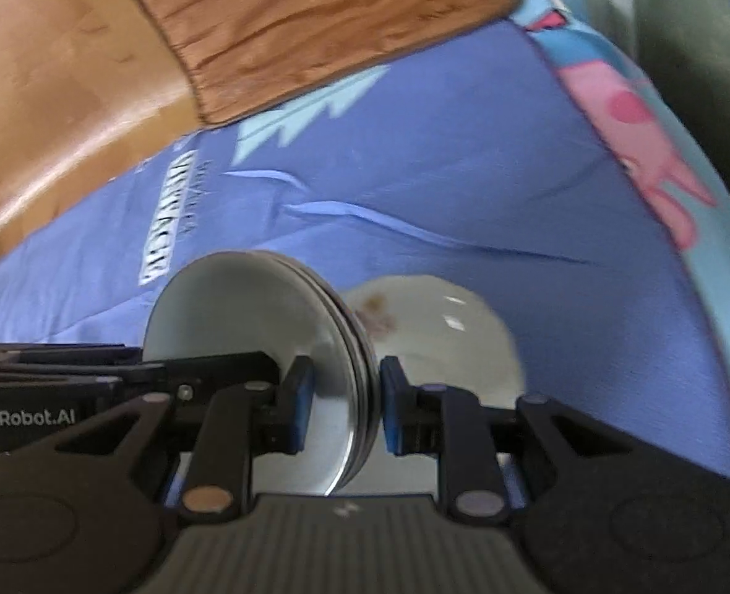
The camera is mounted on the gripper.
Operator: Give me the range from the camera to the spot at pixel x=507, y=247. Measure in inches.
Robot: About 9.4 in
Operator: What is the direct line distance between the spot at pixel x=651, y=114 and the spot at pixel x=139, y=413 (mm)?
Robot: About 307 mm
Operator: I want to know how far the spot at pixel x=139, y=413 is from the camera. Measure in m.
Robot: About 0.080 m
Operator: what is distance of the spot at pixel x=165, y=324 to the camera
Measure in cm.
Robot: About 15.0 cm
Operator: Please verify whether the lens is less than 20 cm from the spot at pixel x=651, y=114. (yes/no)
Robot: No
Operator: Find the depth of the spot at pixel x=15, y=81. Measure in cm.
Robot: About 42.8 cm
